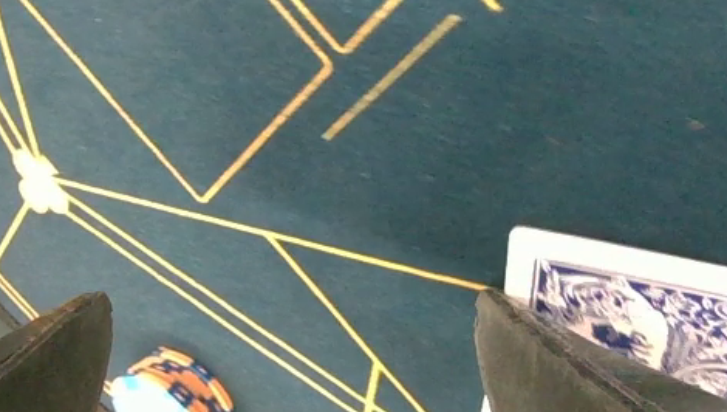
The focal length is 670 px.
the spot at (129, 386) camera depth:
20.9cm.
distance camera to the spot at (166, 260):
19.7cm.
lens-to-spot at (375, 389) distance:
18.1cm.
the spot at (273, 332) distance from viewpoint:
18.9cm.
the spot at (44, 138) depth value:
19.7cm.
